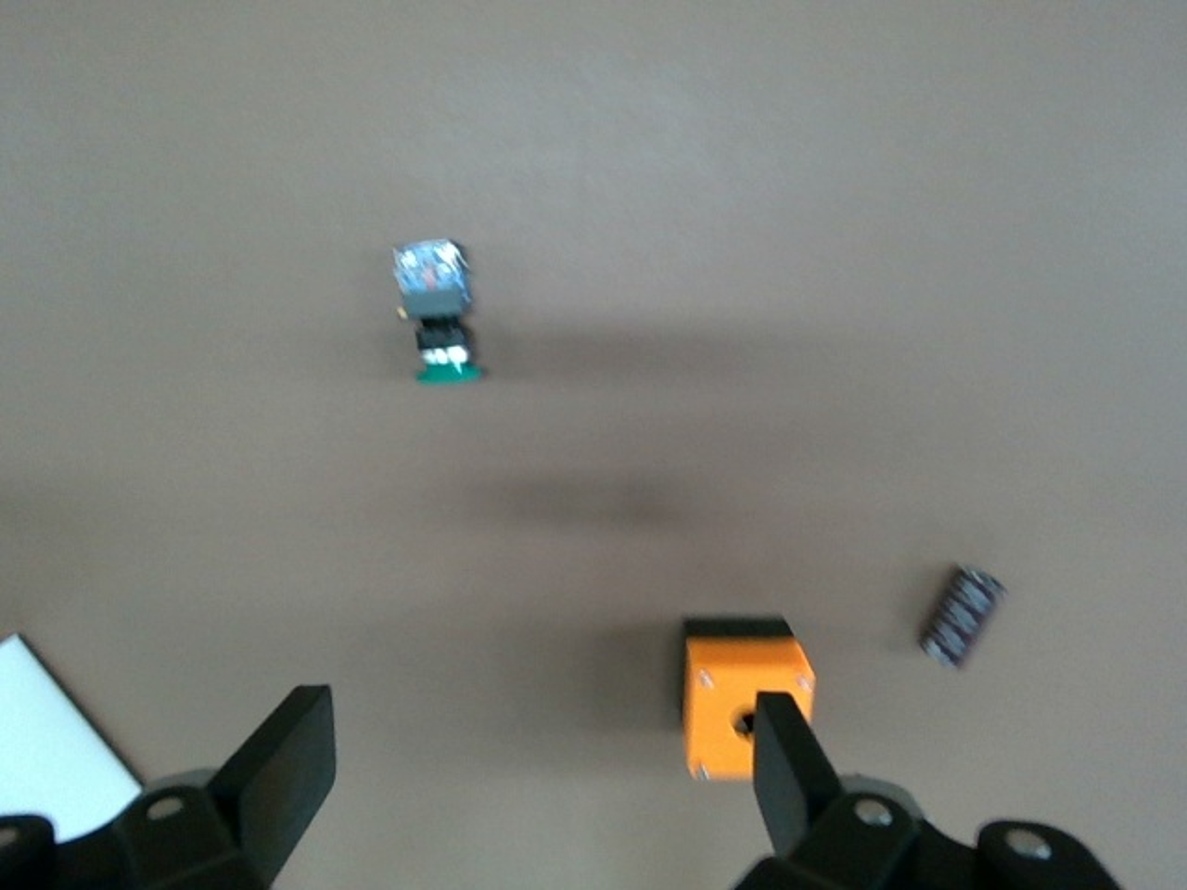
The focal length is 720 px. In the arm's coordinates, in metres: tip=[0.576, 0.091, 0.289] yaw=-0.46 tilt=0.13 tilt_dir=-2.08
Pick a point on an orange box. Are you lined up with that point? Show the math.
Orange box: at (727, 668)
Going straight down, the gripper lands at: (578, 427)
Offset right in the picture ≈ 0.089 m
Offset up in the picture ≈ -0.139 m
Picture right, in the arm's axes = (cos(yaw), sin(yaw)) = (cos(-0.46), sin(-0.46)) = (0.896, -0.444)
Picture up, in the arm's axes = (-sin(yaw), cos(yaw)) = (0.444, 0.896)
Move = offset right · picture right + offset up · picture up = 0.089 · (0.896, -0.444) + (-0.139) · (0.444, 0.896) = (0.018, -0.164) m
Target = tip + move = (0.576, 0.091) + (0.018, -0.164) = (0.594, -0.073) m
Length of the move = √(0.018² + (-0.164)²) = 0.165 m
Lined up (within 0.02 m)? 0.165 ≥ 0.02, so no
